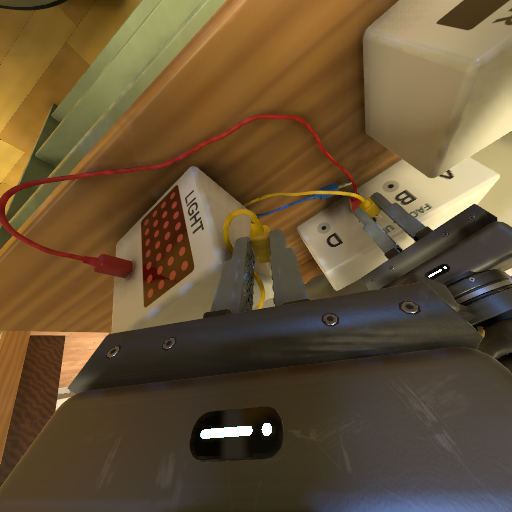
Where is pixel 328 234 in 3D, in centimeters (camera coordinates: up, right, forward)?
(3.6, 12.3, 34.1)

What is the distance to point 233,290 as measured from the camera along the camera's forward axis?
98 millimetres

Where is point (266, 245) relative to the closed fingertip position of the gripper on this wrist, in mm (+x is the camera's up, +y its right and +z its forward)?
(-1, 4, -4)

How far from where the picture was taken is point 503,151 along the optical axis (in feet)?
1.405

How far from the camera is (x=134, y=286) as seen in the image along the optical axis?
0.196m

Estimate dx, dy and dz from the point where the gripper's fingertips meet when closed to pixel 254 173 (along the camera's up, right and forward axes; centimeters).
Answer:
(9.5, -0.6, 10.0)

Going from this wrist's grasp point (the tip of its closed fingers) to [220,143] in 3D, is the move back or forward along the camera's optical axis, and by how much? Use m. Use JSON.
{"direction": "forward", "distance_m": 0.056}

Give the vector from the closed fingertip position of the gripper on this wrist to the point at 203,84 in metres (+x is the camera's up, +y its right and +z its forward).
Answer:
(0.134, -0.048, 0.014)

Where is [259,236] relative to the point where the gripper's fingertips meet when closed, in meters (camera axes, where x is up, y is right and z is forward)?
(0.006, -0.002, -0.008)

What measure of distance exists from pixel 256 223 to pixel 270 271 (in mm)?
56

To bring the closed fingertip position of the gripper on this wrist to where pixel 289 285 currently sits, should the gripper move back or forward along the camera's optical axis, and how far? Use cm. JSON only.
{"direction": "back", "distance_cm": 6.1}

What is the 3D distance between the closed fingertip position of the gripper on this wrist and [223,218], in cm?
5.6

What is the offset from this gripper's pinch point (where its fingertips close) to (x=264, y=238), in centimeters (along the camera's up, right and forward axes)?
(0.4, 0.2, -0.9)

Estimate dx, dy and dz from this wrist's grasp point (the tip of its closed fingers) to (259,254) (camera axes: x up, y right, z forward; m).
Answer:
(-0.007, -0.002, 0.003)

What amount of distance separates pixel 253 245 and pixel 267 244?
0.010 meters

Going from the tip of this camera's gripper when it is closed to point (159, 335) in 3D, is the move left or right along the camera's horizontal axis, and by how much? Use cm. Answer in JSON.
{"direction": "left", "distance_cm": 3.7}

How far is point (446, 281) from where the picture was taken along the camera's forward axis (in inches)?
6.49

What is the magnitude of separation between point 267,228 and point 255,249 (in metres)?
0.018

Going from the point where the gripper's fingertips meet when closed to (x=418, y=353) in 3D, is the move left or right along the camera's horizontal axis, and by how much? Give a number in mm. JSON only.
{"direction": "right", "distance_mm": 32}

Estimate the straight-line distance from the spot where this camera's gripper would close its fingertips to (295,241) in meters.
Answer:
0.280
